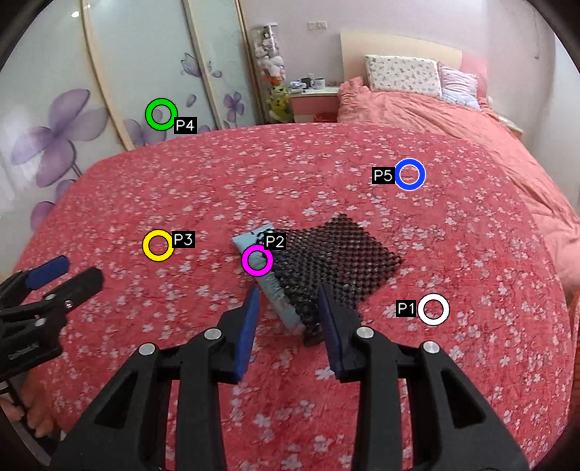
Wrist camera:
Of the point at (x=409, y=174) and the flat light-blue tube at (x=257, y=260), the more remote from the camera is the point at (x=409, y=174).
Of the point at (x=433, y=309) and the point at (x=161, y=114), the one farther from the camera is the point at (x=161, y=114).
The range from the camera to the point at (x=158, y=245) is 21.6 cm.
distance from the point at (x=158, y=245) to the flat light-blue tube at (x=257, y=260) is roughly 13.2 cm
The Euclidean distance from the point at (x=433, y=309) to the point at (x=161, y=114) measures 132.4 cm.
